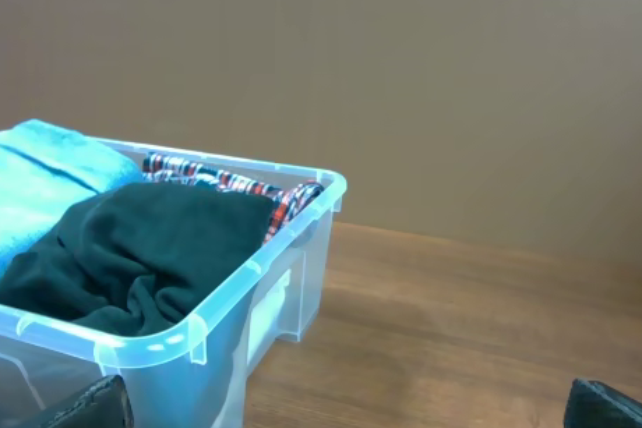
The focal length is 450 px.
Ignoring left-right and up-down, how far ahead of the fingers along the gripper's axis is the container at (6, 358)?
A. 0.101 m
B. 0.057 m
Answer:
A. 0.101 m
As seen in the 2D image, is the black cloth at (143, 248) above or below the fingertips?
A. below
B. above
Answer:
B. above
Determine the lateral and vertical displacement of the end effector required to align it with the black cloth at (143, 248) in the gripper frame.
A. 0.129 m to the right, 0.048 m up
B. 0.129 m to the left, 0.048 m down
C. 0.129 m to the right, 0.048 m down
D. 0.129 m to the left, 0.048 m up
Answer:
B. 0.129 m to the left, 0.048 m down
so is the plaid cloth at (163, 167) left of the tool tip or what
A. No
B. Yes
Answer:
B. Yes
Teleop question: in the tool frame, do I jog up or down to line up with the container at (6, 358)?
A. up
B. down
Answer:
B. down
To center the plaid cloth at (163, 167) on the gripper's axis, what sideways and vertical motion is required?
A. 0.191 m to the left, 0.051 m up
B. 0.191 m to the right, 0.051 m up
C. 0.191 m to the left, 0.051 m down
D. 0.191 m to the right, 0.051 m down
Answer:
C. 0.191 m to the left, 0.051 m down
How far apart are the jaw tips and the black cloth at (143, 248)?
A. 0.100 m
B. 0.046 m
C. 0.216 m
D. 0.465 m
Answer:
C. 0.216 m
